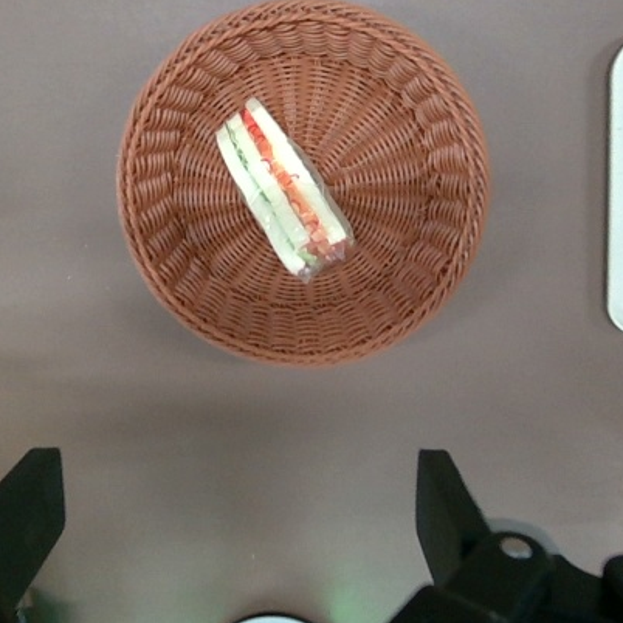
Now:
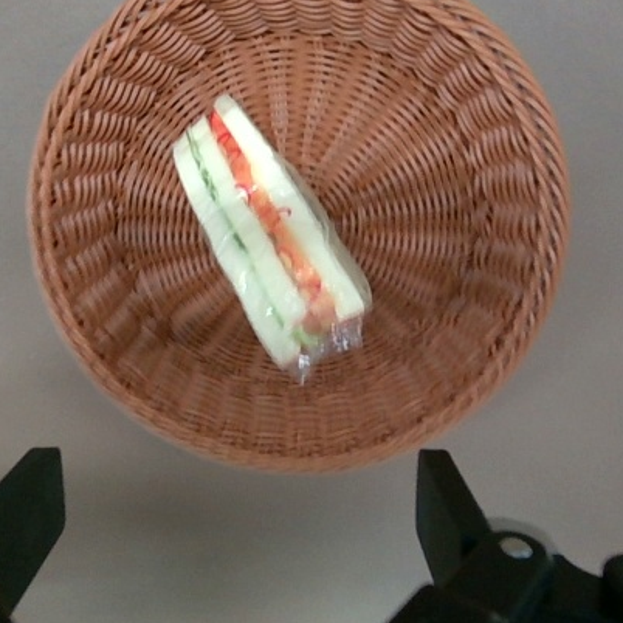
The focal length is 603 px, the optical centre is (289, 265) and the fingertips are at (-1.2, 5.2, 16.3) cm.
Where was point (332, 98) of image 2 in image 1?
[327, 100]
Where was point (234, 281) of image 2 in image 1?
[262, 221]
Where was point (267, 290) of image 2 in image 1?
[283, 226]
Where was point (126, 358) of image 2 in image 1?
[181, 283]
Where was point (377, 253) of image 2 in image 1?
[359, 210]
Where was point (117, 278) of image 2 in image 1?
[173, 227]
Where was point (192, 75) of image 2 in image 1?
[229, 83]
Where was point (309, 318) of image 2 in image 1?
[310, 243]
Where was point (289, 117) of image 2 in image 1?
[296, 113]
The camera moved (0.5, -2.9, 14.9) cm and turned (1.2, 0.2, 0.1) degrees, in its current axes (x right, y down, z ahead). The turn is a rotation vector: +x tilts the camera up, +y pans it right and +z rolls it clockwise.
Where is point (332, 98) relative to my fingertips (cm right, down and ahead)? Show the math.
In image 1: (327, 100)
Lens distortion: small, but the shift is too small to rely on once the turn is undone
Estimated depth ≈ 34.3 cm
Right of the camera = (x - centre x) · depth / focal length = (332 - 289) · 34.3 / 603 = 2.4 cm
Down from the camera = (y - centre y) · depth / focal length = (98 - 265) · 34.3 / 603 = -9.5 cm
From the fingertips = (right, down, depth) - fingertips = (2.4, -9.5, 34.3) - (-1.2, 5.2, 16.3) = (3.6, -14.7, 18.0) cm
Between the fingers? no
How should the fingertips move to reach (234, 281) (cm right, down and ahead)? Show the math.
In image 1: (262, 221)
Lens distortion: small
Without the rotation = (262, 221) rotated by (-1.2, -0.2, -0.1) degrees = (260, 234)
Disparity in y = 234 - 281 = -47 px
Pixels from centre = 234 - 265 = -31 px
Depth = (focal length · move down - pixels from centre · move ahead) / disparity = (603 · (-2.9) - (-31) · 14.9) / (-47) = (-1748.7 - (-461.9)) / (-47) = -1286.8 / (-47) = 27.4 cm
Right of the camera = (x - centre x) · depth / focal length = (234 - 289) · 27.4 / 603 = -2.5 cm
Down from the camera = (y - centre y) · depth / focal length = (281 - 265) · 27.4 / 603 = 0.7 cm
From the fingertips = (right, down, depth) - fingertips = (-2.5, 0.7, 27.4) - (-1.2, 5.2, 16.3) = (-1.3, -4.5, 11.1) cm
Between the fingers? no
